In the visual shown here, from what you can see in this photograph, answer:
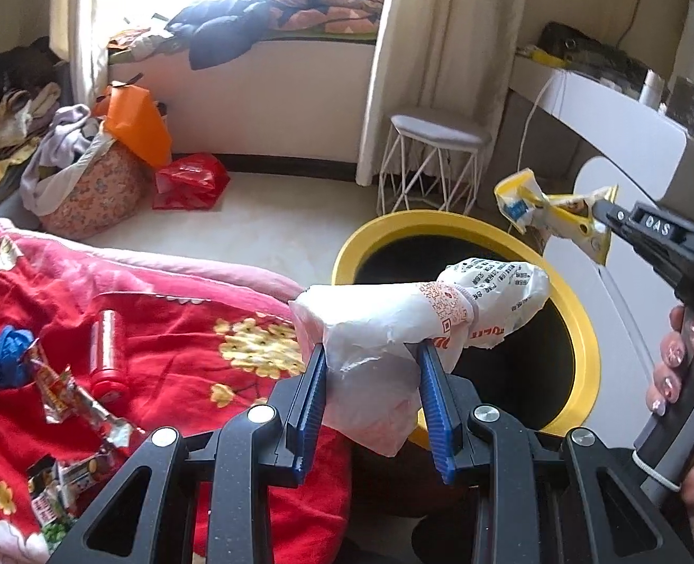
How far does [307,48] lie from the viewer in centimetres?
104.8

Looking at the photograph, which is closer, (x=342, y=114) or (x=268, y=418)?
(x=268, y=418)

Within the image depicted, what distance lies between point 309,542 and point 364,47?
1374 mm

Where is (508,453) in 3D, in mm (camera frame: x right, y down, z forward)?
(35, 39, 59)

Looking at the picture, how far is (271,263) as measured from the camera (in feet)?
3.49

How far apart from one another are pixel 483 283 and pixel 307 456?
0.12 m

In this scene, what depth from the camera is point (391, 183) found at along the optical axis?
1232 millimetres

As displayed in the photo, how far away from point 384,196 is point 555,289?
0.98 m

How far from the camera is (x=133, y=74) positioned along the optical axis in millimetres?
1104

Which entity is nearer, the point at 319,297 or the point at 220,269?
the point at 319,297

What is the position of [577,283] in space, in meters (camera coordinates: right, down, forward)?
(0.492, 0.006, 0.573)

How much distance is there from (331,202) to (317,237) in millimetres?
244

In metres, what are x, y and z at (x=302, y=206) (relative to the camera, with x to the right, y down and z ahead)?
(-0.185, -0.307, 1.306)

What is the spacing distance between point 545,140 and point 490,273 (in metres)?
1.32

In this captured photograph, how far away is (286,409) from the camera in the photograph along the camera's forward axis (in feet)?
0.28

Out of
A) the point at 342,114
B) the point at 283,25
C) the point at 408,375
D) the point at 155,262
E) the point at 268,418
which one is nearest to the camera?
the point at 268,418

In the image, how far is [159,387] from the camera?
0.21 meters

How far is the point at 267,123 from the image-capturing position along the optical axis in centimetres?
130.5

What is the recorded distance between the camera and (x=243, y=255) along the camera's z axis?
1.08 m

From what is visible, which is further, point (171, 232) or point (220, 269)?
point (171, 232)

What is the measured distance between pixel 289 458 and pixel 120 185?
1.46m

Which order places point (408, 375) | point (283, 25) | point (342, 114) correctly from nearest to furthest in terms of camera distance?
point (408, 375) < point (283, 25) < point (342, 114)

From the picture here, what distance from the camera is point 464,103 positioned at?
105.8 cm
